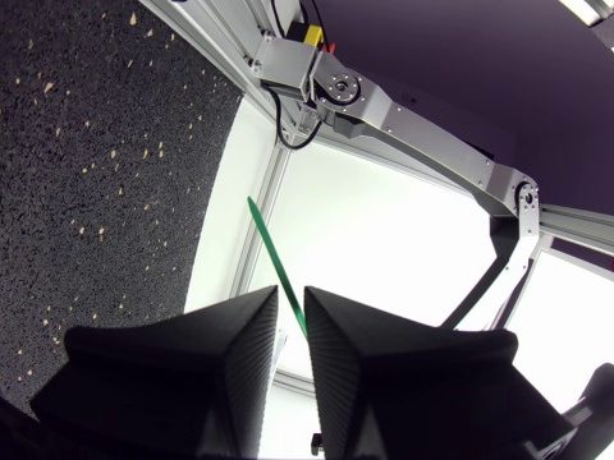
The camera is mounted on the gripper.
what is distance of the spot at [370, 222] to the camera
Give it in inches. 29.4 inches.
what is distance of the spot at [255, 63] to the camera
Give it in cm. 27.6 centimetres.
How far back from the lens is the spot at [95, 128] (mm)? 135 millimetres.
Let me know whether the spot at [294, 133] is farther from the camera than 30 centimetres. Yes.
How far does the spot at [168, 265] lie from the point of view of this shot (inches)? 12.2 inches.
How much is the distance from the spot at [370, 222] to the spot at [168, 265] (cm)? 54.9 centimetres.
